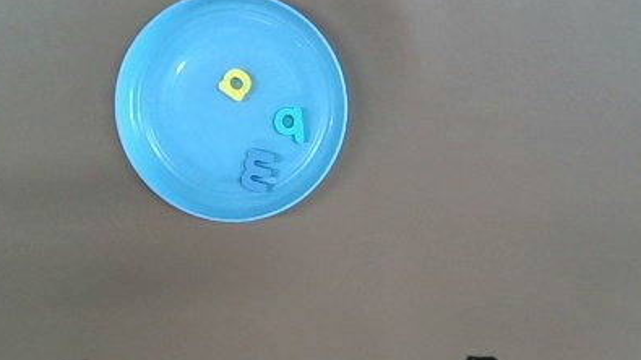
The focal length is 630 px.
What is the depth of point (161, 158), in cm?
55.5
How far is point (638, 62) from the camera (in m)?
0.553
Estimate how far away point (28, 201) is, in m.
0.570
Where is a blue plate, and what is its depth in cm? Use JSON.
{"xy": [231, 102], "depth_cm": 55.3}
